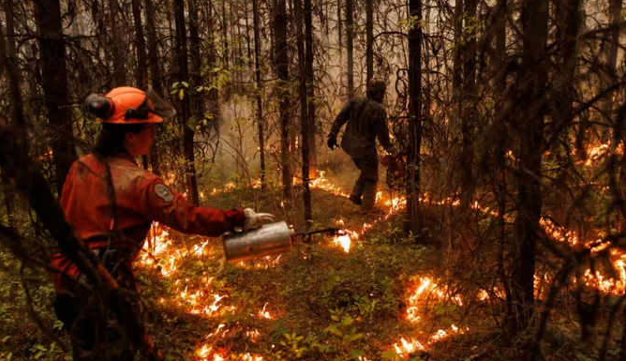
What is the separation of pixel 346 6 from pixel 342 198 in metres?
5.07

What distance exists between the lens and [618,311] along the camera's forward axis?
14.6 ft

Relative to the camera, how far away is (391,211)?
8.72 meters

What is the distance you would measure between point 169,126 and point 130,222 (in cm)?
335

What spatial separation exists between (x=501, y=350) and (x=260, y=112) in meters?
4.43

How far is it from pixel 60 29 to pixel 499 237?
4670 millimetres

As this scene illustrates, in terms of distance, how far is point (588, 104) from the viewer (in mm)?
2664

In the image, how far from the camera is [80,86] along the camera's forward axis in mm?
5429

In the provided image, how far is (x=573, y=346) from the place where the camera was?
144 inches

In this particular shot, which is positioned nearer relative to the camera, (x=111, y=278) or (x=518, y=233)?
(x=111, y=278)

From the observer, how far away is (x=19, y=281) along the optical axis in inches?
218

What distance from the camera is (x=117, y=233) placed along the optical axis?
2.46 m

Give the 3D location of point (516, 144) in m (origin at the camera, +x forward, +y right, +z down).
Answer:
(3.42, 1.65, -0.29)

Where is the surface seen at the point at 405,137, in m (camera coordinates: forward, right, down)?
(6.57, 1.44, -0.67)

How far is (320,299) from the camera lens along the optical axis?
17.3ft

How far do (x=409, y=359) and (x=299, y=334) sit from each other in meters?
1.26

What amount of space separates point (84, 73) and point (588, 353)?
5.96m

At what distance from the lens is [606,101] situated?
2952 mm

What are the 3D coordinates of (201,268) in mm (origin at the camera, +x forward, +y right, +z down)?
(6107, -1628, 1281)

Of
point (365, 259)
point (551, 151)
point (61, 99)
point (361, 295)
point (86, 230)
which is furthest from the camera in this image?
point (365, 259)

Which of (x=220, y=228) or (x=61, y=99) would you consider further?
(x=61, y=99)

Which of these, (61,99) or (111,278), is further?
(61,99)

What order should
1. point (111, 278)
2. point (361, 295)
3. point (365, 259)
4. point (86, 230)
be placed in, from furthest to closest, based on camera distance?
point (365, 259)
point (361, 295)
point (86, 230)
point (111, 278)
